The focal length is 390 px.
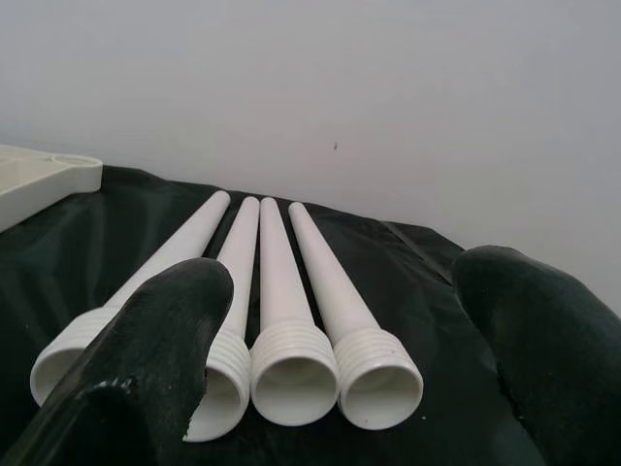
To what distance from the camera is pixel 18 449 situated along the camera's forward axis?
0.166 ft

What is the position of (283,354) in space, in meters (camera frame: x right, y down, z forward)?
(-0.015, 0.069, 0.213)

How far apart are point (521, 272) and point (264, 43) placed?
0.585 meters

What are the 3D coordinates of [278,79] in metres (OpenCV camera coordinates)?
(-0.049, -0.227, 0.600)

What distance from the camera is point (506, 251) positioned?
9.0 cm

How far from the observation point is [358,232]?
2.047 ft

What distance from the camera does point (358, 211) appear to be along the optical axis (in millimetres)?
681

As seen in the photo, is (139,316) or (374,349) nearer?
(139,316)

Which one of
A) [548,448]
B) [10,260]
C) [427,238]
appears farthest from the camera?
[427,238]

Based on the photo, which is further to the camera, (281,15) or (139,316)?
(281,15)

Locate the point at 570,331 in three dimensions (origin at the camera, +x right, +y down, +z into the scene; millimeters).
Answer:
(43, 17, 65)

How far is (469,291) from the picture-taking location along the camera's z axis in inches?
3.76

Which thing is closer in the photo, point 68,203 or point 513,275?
point 513,275

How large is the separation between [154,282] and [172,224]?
1.416 ft

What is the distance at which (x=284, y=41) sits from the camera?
58.3cm

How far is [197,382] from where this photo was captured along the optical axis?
78 mm

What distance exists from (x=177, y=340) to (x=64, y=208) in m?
0.467

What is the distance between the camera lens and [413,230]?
69.5 cm

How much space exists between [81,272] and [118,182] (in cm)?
25.0

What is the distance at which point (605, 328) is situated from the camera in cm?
6.3

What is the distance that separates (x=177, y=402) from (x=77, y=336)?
0.519 feet

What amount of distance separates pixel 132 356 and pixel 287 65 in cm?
59.8

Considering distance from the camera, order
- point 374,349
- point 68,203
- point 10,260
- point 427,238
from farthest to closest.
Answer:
point 427,238, point 68,203, point 10,260, point 374,349
